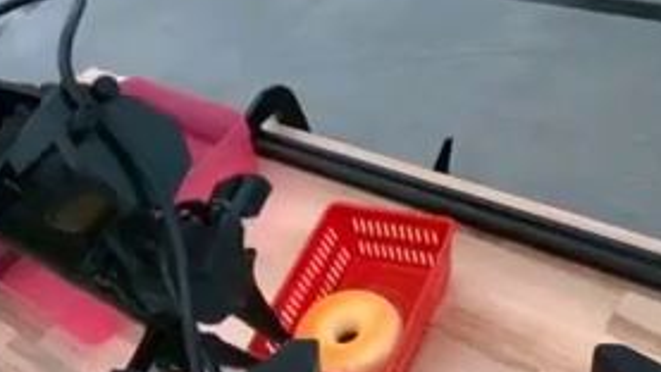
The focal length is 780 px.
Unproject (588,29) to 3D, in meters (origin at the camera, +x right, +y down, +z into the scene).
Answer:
(0.719, -0.433, 2.142)

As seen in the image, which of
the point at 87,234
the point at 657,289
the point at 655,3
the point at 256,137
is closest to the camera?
the point at 87,234

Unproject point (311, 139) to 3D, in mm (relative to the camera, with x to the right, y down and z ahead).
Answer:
(-17, -45, 784)

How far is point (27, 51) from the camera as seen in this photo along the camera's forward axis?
304.7 cm

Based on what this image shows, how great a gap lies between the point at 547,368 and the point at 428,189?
20.4cm

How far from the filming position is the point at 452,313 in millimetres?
600

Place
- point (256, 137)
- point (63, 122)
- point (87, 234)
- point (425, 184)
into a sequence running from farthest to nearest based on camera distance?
point (256, 137) → point (425, 184) → point (87, 234) → point (63, 122)

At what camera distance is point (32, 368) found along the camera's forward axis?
2.287ft

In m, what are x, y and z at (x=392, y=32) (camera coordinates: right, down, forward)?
(0.197, -0.471, 2.428)

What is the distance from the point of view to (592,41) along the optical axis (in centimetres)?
209.5

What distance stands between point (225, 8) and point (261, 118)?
2.141 m

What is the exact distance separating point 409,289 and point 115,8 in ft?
9.090

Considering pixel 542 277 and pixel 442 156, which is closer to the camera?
pixel 542 277

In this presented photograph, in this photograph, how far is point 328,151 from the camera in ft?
2.496

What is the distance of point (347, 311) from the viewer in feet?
1.948

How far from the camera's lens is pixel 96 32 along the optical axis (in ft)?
9.956

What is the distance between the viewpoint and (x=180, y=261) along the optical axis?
42.1cm

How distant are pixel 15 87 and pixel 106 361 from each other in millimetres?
312

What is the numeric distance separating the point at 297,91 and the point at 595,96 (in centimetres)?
87.3

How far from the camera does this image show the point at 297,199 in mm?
745

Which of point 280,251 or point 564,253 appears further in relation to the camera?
point 280,251

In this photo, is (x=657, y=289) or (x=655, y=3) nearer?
(x=657, y=289)

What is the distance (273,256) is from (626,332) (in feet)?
1.028
